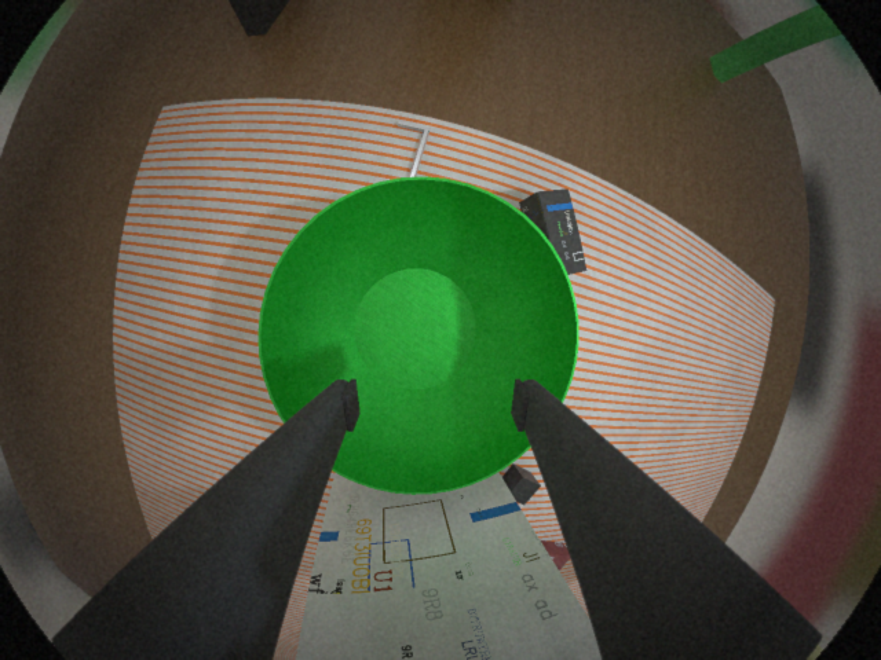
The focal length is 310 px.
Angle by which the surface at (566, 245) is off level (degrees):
0
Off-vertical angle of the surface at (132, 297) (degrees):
90
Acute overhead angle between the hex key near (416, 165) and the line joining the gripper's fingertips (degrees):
76
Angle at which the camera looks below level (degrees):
78
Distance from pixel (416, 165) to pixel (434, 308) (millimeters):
104
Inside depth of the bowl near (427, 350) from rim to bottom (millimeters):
70
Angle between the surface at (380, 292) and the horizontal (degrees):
0
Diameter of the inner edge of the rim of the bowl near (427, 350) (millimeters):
166
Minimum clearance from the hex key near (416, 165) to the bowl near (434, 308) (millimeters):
32
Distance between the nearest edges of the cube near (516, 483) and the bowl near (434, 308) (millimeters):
69
